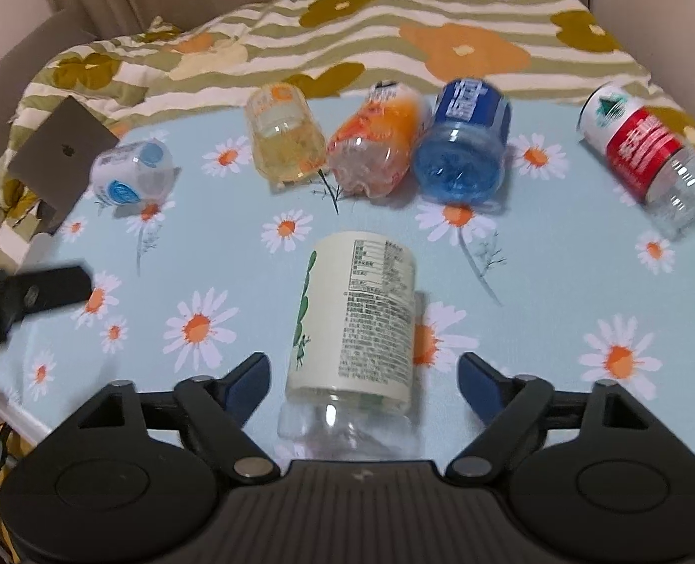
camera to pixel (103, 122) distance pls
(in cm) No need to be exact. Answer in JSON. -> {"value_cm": 86}
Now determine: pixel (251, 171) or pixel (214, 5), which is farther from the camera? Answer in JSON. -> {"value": "pixel (214, 5)"}
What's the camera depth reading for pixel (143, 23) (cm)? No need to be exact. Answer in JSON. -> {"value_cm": 120}
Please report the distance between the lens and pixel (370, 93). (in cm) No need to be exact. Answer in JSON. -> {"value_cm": 26}
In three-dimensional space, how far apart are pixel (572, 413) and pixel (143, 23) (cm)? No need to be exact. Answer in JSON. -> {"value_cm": 193}
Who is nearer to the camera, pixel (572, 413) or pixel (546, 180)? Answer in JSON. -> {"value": "pixel (572, 413)"}
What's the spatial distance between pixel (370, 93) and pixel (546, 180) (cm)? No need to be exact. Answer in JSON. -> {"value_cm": 16}
